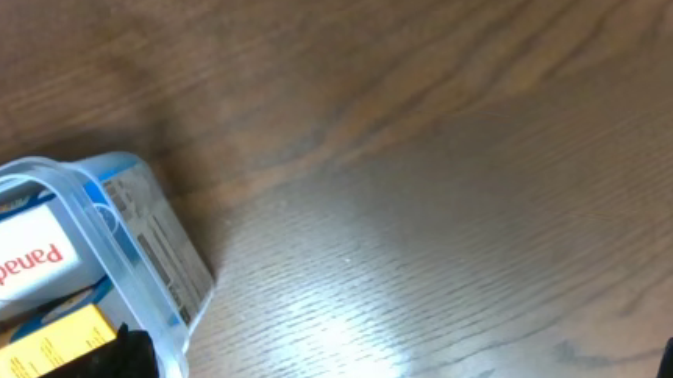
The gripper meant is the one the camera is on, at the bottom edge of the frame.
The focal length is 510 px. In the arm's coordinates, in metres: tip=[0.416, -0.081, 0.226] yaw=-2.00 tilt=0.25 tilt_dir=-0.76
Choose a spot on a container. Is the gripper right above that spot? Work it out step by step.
Container: at (117, 216)
Where the gripper would land: (378, 172)
Error right in the picture: about -0.132 m
Error up in the picture: about -0.011 m
Picture right, in the arm's axes = (cos(yaw), sin(yaw)) = (cos(-2.00), sin(-2.00)) = (-0.416, -0.909)
Picture up, in the arm's axes = (-sin(yaw), cos(yaw)) = (0.909, -0.416)
Move = error right * picture right + error up * picture up = -0.132 * (-0.416, -0.909) + (-0.011) * (0.909, -0.416) = (0.045, 0.125) m
Goal = tip + move = (0.416, -0.081) + (0.045, 0.125) = (0.461, 0.044) m
Length of the move = sqrt(0.045^2 + 0.125^2) = 0.133 m
Lined up (within 0.02 m)? 0.133 >= 0.02, so no
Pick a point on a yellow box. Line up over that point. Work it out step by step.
Yellow box: at (78, 331)
Where the gripper would land: (378, 172)
Error right in the picture: about -0.149 m
Error up in the picture: about -0.065 m
Picture right, in the arm's axes = (cos(yaw), sin(yaw)) = (cos(-2.00), sin(-2.00)) = (-0.416, -0.909)
Picture up, in the arm's axes = (-sin(yaw), cos(yaw)) = (0.909, -0.416)
Move = error right * picture right + error up * picture up = -0.149 * (-0.416, -0.909) + (-0.065) * (0.909, -0.416) = (0.003, 0.162) m
Goal = tip + move = (0.416, -0.081) + (0.003, 0.162) = (0.419, 0.081) m
Length of the move = sqrt(0.003^2 + 0.162^2) = 0.162 m
Lined up to begin with (within 0.02 m)? 0.162 >= 0.02, so no
